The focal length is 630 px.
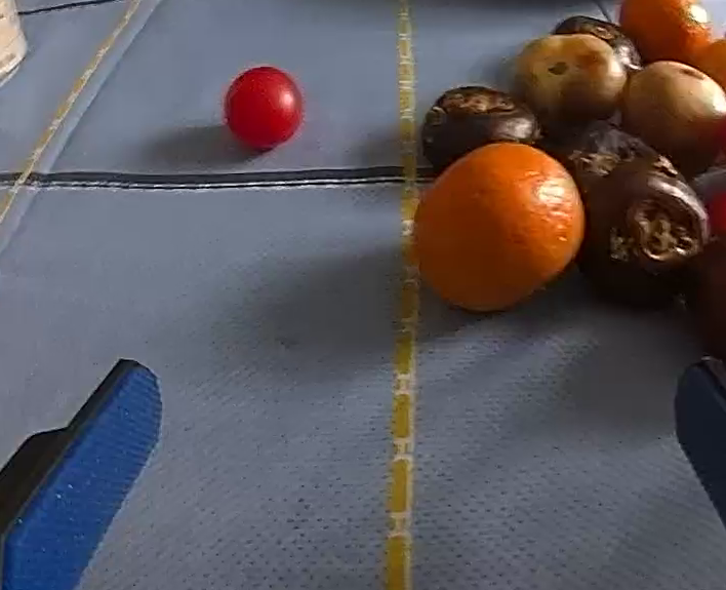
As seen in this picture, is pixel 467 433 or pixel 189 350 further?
pixel 189 350

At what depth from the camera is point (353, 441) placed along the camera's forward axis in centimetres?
15.2

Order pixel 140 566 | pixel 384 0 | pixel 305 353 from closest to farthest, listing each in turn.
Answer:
pixel 140 566
pixel 305 353
pixel 384 0

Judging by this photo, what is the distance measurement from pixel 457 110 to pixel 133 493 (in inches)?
6.23

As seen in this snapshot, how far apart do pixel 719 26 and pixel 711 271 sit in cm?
22.6

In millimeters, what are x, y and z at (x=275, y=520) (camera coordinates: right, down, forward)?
(-20, 52, 138)

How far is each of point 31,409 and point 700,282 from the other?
0.615 ft

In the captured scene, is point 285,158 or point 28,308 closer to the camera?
point 28,308

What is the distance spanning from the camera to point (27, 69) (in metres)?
0.289

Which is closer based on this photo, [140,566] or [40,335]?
[140,566]

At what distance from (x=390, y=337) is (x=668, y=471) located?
0.268 feet

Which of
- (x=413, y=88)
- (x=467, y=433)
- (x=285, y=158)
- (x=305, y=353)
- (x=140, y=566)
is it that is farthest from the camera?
(x=413, y=88)

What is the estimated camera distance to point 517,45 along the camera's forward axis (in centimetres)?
27.3

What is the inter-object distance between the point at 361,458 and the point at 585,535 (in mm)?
55

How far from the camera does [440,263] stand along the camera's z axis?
0.160 metres

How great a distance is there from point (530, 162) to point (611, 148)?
0.057 meters

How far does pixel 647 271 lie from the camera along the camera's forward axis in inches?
6.45

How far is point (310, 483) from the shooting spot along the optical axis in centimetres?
14.4

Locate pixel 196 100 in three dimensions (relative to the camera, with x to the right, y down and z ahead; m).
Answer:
(-0.073, -0.082, 0.257)

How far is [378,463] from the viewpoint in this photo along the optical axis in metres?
0.147

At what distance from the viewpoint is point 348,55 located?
272mm

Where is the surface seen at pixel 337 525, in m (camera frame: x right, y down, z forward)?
(-0.006, 0.052, 0.136)

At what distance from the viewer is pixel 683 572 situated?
0.114 metres
